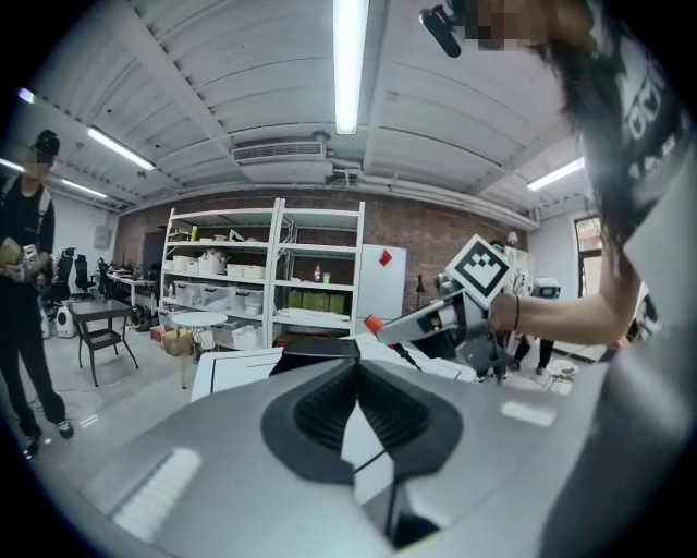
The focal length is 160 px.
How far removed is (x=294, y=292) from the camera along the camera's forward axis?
2.04 meters

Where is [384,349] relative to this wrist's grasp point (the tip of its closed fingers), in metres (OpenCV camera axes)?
(0.156, 0.284, 0.636)

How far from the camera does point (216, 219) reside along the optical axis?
2.06 metres

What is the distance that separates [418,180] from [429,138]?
959mm

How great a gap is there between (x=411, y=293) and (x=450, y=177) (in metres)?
2.11

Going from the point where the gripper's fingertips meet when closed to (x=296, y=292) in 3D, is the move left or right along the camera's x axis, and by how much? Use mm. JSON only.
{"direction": "left", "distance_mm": 704}

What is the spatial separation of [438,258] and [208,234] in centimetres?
413.5

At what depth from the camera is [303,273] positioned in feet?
7.95

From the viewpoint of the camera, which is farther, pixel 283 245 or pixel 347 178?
pixel 347 178

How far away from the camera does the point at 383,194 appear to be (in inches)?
99.43

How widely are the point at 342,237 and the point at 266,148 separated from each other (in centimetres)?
165.0

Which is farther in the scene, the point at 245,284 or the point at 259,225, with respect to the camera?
the point at 259,225

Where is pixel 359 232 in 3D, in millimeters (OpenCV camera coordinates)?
(104, -536, 1845)

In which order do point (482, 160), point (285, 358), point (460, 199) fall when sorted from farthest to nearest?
point (460, 199) → point (482, 160) → point (285, 358)

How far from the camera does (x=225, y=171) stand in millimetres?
2334

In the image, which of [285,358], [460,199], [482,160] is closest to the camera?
[285,358]

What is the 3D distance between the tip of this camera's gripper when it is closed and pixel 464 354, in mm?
170

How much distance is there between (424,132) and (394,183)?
798 millimetres

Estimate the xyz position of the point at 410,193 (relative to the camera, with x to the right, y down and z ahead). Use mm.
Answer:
(915, -1331, 2299)

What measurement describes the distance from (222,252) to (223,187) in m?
1.30

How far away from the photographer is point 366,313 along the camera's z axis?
1888 mm

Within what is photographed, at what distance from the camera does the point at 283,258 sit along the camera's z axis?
93.49 inches

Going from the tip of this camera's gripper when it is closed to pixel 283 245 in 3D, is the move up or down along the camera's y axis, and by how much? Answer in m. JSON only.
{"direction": "up", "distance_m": 0.445}

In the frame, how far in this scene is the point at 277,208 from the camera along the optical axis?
180.7cm

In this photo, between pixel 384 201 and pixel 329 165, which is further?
pixel 384 201

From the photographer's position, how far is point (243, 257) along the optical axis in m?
2.37

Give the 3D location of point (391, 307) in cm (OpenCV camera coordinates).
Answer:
(48.1, 34.0, 189.9)
